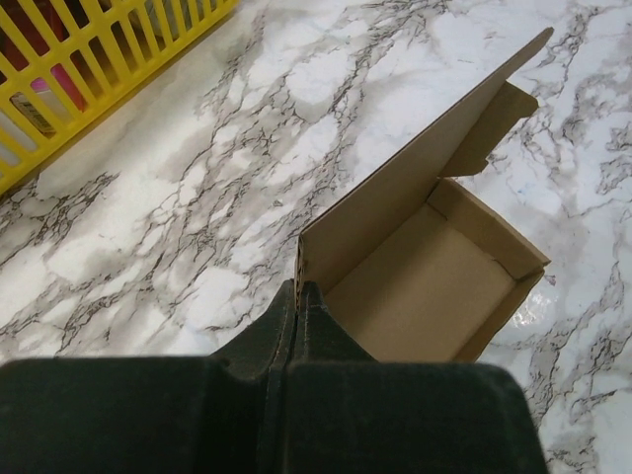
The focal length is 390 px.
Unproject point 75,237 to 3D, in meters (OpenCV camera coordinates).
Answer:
(-0.161, -0.003, 0.254)

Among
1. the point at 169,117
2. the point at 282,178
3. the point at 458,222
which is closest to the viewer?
the point at 458,222

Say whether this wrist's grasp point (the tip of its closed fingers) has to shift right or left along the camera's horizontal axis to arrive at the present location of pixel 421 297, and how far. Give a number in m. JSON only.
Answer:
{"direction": "right", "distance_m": 0.068}

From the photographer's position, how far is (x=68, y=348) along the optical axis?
0.226 meters

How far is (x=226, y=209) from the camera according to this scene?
26.3cm

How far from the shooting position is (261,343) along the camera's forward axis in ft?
0.284

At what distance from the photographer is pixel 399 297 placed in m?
0.231

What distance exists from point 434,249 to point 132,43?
0.247m

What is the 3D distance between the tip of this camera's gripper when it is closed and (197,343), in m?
0.109

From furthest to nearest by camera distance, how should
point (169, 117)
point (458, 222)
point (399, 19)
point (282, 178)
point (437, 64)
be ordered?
point (399, 19), point (437, 64), point (169, 117), point (282, 178), point (458, 222)

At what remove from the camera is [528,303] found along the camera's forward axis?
0.237 meters

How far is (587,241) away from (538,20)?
0.215 m

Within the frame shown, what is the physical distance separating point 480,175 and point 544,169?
0.157 feet

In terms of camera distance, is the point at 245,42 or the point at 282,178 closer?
the point at 282,178

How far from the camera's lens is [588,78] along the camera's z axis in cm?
31.2

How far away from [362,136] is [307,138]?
0.135 ft

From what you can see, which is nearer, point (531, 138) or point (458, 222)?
point (458, 222)

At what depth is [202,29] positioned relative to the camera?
0.314 metres

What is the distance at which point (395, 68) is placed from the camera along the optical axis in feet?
1.035

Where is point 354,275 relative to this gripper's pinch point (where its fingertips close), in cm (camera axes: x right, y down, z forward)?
(2.8, 0.1, 8.5)

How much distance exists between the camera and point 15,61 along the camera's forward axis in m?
0.216

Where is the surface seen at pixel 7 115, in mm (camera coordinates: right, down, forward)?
(-184, -75, 226)

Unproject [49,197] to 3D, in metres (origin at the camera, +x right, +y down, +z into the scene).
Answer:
(-0.187, -0.030, 0.266)

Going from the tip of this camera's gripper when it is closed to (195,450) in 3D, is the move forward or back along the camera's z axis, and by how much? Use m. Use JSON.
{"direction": "back", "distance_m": 0.116}

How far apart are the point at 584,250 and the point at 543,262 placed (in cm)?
5.3

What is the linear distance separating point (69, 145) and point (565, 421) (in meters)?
0.370

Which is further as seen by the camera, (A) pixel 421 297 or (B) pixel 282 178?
(B) pixel 282 178
